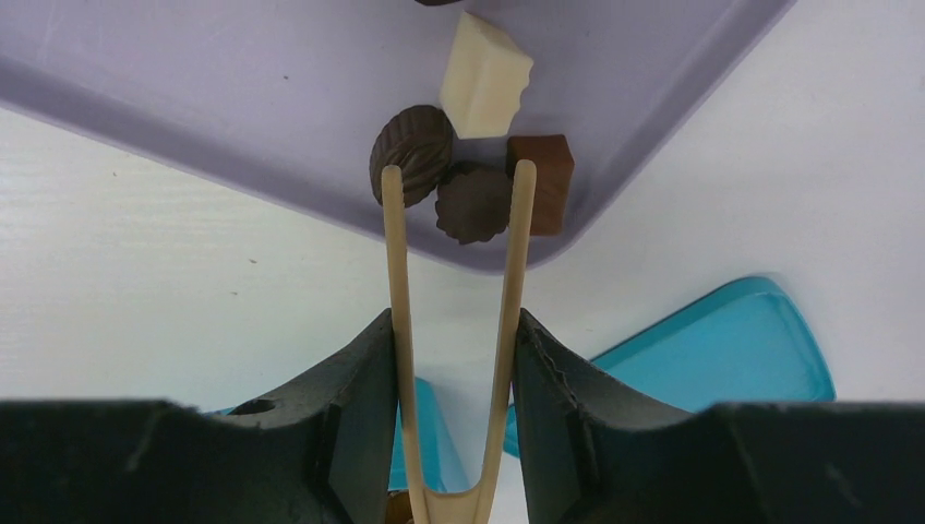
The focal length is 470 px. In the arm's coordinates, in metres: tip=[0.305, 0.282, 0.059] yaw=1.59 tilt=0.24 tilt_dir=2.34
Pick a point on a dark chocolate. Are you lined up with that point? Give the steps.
Dark chocolate: at (477, 188)
Going straight down, the gripper lands at: (435, 227)
Offset right in the picture ≈ 0.012 m
Offset up in the picture ≈ 0.028 m
Picture right, in the arm's axes = (cos(yaw), sin(yaw)) = (cos(1.59), sin(1.59)) = (-0.019, 1.000)
Picture up, in the arm's axes = (-sin(yaw), cos(yaw)) = (-1.000, -0.019)
Move = offset right × picture right + offset up × picture up = 0.012 × (-0.019, 1.000) + 0.028 × (-1.000, -0.019) = (-0.028, 0.011) m
Goal = tip + move = (0.305, 0.282) + (-0.028, 0.011) = (0.277, 0.293) m
Length of the move = √((-0.028)² + 0.011²) = 0.030 m
Lined up (within 0.02 m)? 0.030 ≥ 0.02, so no
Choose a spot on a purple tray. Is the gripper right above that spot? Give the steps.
Purple tray: at (245, 90)
Going straight down, the gripper lands at: (435, 227)
Offset right in the picture ≈ -0.056 m
Offset up in the picture ≈ 0.057 m
Picture right, in the arm's axes = (cos(yaw), sin(yaw)) = (cos(1.59), sin(1.59)) = (-0.019, 1.000)
Picture up, in the arm's axes = (-sin(yaw), cos(yaw)) = (-1.000, -0.019)
Move = offset right × picture right + offset up × picture up = -0.056 × (-0.019, 1.000) + 0.057 × (-1.000, -0.019) = (-0.056, -0.057) m
Goal = tip + move = (0.305, 0.282) + (-0.056, -0.057) = (0.249, 0.225) m
Length of the move = √((-0.056)² + (-0.057)²) = 0.080 m
Lined up (within 0.02 m)? 0.080 ≥ 0.02, so no
